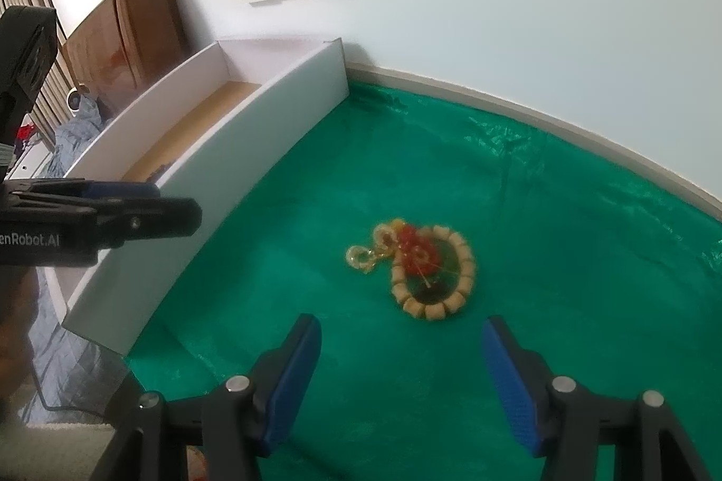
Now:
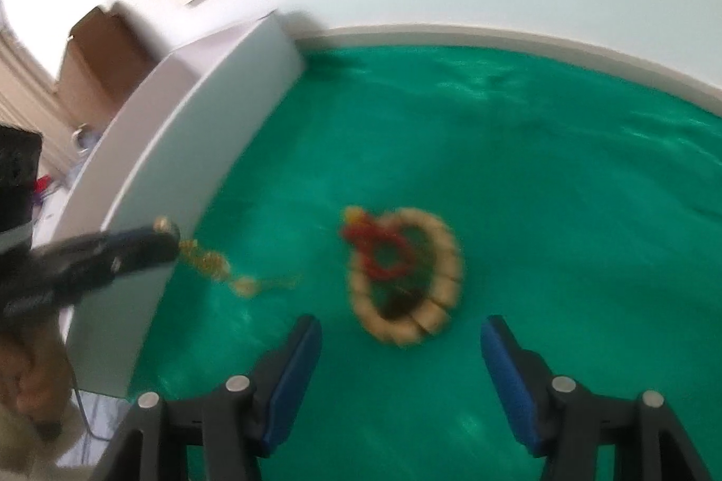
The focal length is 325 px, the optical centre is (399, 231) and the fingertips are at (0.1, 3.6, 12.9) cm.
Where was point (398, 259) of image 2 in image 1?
[430, 261]
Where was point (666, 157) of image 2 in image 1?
[624, 218]
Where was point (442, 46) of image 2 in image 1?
[470, 107]
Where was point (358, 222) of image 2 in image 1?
[402, 229]
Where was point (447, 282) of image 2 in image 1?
[467, 281]
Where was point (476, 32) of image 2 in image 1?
[499, 103]
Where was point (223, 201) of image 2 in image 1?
[261, 194]
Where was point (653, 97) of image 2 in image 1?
[621, 174]
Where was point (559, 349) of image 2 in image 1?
[549, 354]
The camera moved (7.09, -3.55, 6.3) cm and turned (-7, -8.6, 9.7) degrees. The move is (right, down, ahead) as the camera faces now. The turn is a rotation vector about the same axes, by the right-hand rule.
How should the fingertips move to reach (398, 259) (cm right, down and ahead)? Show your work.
In image 1: (430, 261)
Lens distortion: small
Without the rotation = (430, 261) rotated by (7, 8.6, -9.7) degrees = (481, 212)
Parallax in x = 481 - 398 = 83 px
Pixels from centre = 481 - 399 = 82 px
Depth = (focal length * move right - pixels from centre * move ahead) / parallax = (325 * 7.09 - 82 * 6.3) / 83 = (2304.25 - 516.6) / 83 = 1787.65 / 83 = 21.5 cm
Right of the camera = (x - centre x) * depth / focal length = (398 - 399) * 21.5 / 325 = -0.1 cm
Down from the camera = (y - centre y) * depth / focal length = (259 - 231) * 21.5 / 325 = 1.9 cm
From the fingertips = (right, down, depth) - fingertips = (-0.1, 1.9, 21.5) - (0.1, 3.6, 12.9) = (-0.2, -1.7, 8.6) cm
If I closed now, would that point be between the fingertips? no
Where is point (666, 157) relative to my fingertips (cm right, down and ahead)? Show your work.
In image 1: (624, 218)
Lens distortion: too large to triangulate
Depth ~ 19.1 cm
Right of the camera ~ 21.7 cm
Down from the camera ~ -6.0 cm
From the fingertips = (right, down, depth) - fingertips = (21.7, -6.0, 19.1) - (0.1, 3.6, 12.9) = (21.6, -9.6, 6.2) cm
If I closed now, would that point be between the fingertips? no
